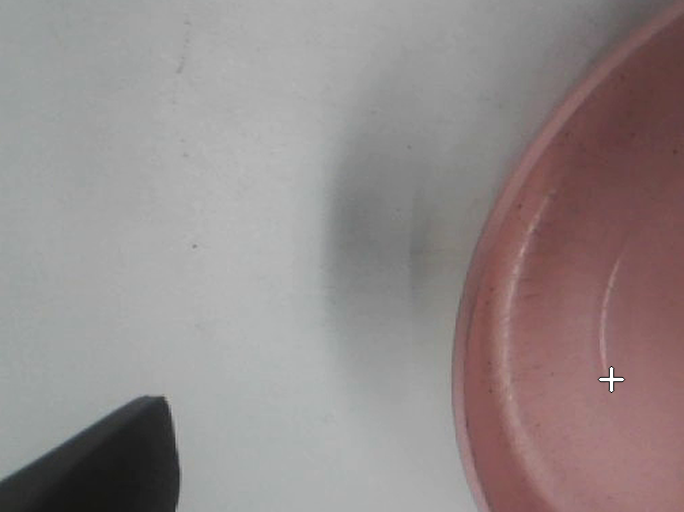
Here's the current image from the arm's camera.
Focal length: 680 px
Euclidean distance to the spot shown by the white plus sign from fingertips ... 0.090 metres
